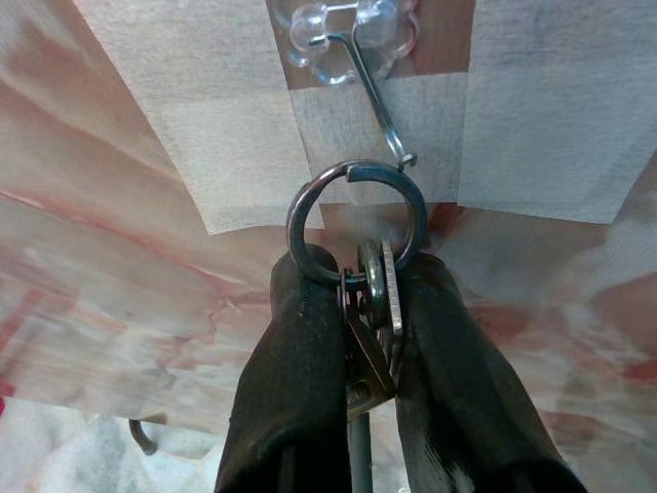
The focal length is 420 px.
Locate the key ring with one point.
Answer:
(354, 219)

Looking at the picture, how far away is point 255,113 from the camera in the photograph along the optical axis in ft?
0.25

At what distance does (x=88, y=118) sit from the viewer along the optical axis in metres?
0.08

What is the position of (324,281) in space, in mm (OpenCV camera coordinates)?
(-2, 8, 90)

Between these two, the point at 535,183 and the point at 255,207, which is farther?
the point at 255,207

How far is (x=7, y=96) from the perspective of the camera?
0.08 metres

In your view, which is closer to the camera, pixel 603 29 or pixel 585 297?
pixel 603 29

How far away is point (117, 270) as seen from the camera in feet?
0.49

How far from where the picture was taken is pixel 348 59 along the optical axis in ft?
0.21

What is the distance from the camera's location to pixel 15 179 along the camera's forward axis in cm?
10.9

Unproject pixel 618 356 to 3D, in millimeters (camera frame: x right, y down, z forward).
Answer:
(99, 38, 142)

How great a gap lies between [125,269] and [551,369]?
0.17 metres

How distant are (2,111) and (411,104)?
8.4cm

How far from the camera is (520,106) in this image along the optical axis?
0.214 ft

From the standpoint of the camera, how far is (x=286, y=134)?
78 millimetres

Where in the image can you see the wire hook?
(383, 108)

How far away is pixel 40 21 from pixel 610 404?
24.0cm

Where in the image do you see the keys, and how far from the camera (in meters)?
(372, 308), 0.085 meters

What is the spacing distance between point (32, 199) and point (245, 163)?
7.3 cm

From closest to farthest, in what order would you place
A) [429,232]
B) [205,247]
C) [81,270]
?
[429,232], [205,247], [81,270]
